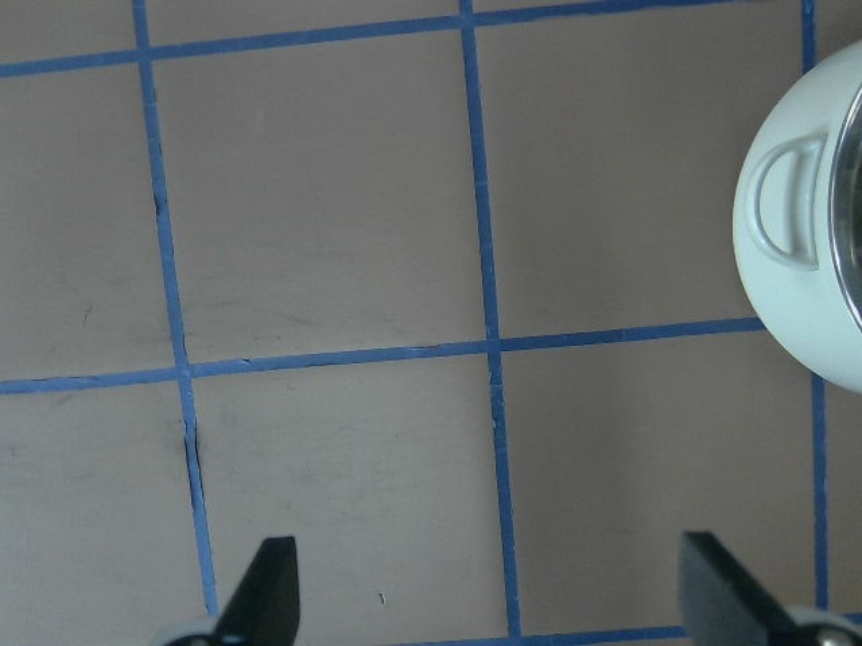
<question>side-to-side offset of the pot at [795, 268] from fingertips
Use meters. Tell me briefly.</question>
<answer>From here, 0.186 m to the right.</answer>
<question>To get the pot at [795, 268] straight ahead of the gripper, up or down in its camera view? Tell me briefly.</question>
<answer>Up, as the camera sees it.</answer>
